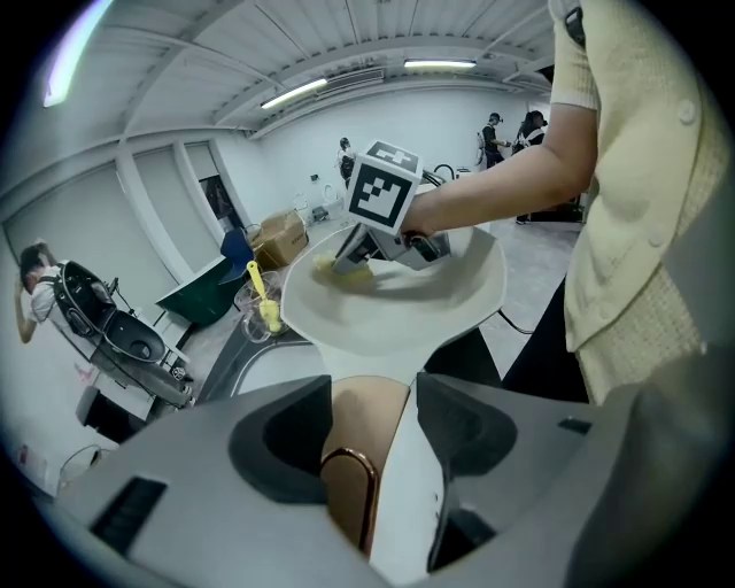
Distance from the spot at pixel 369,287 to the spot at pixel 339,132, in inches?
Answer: I get 182.2 inches.
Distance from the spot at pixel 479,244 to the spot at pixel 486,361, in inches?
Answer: I get 6.5 inches.
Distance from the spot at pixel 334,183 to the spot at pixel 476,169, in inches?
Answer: I get 138.5 inches.
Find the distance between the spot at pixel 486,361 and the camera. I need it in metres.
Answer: Approximately 0.191 metres.
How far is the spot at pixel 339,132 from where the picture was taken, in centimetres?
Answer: It's 308.9 centimetres away.
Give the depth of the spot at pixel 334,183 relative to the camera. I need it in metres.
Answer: Maybe 3.840 metres.
